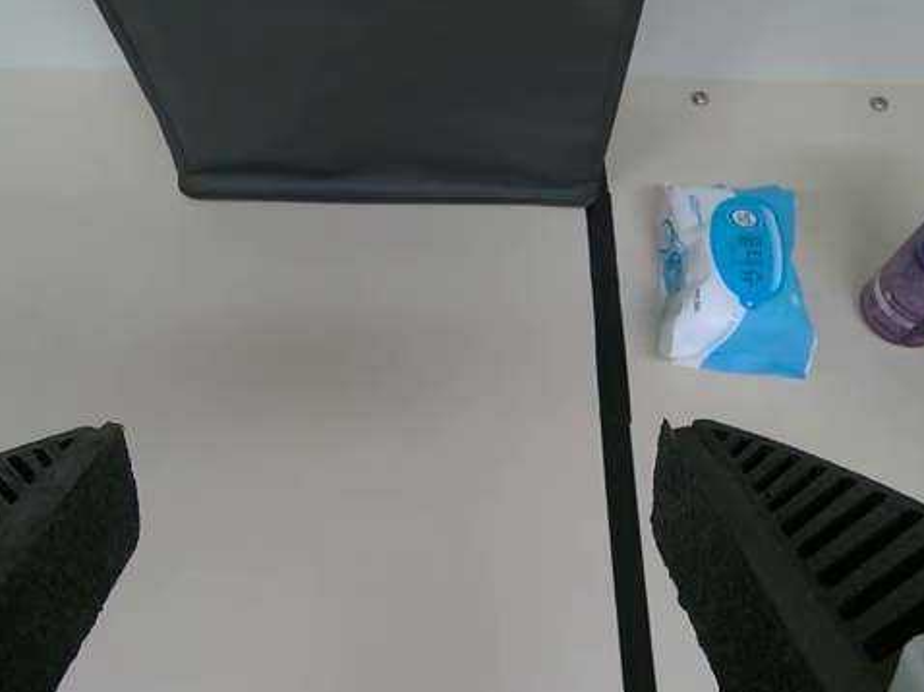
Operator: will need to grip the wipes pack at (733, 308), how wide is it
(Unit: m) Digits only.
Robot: 0.082
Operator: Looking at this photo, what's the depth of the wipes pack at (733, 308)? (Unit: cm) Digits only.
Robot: 44.8
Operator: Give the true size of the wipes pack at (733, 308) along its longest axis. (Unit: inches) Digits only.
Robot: 4.6
